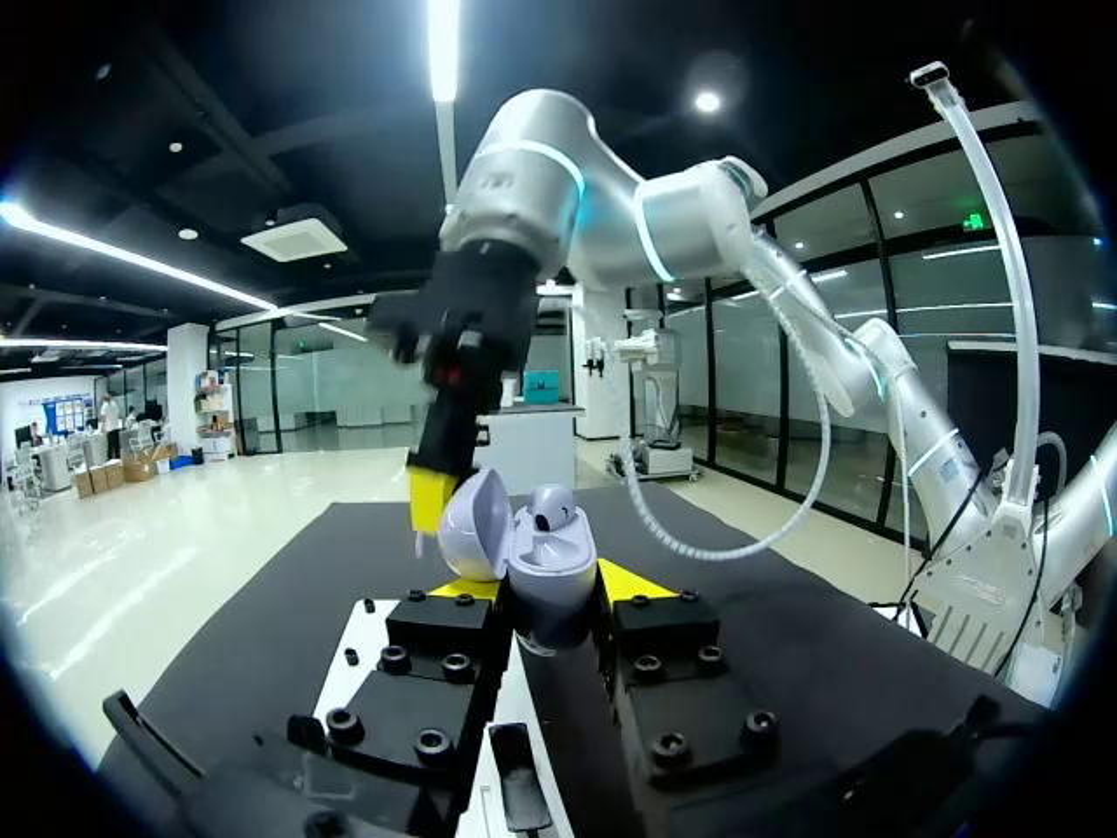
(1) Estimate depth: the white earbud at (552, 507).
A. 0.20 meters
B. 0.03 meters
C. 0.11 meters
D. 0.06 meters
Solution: C. 0.11 meters
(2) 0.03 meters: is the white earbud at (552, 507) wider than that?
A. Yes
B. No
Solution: B. No
